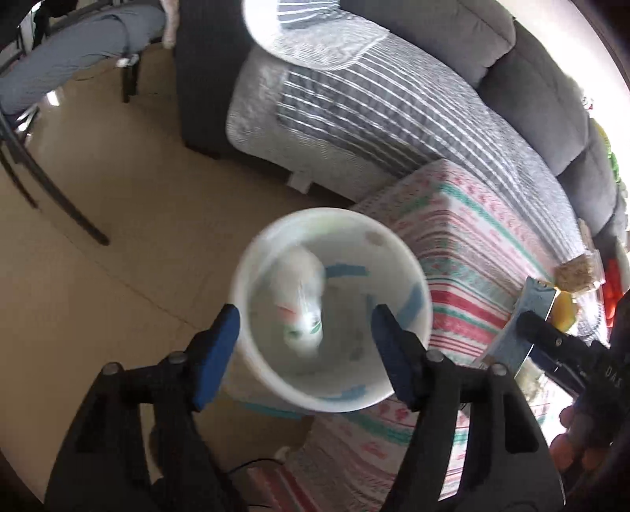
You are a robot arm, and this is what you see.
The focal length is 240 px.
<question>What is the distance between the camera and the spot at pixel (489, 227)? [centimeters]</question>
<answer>28.6 centimetres</answer>
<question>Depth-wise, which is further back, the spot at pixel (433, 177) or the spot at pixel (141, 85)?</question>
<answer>the spot at pixel (141, 85)</answer>
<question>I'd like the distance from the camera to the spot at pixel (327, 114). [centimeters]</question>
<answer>34.7 centimetres</answer>
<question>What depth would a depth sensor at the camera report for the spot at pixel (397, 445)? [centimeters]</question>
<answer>15.4 centimetres</answer>
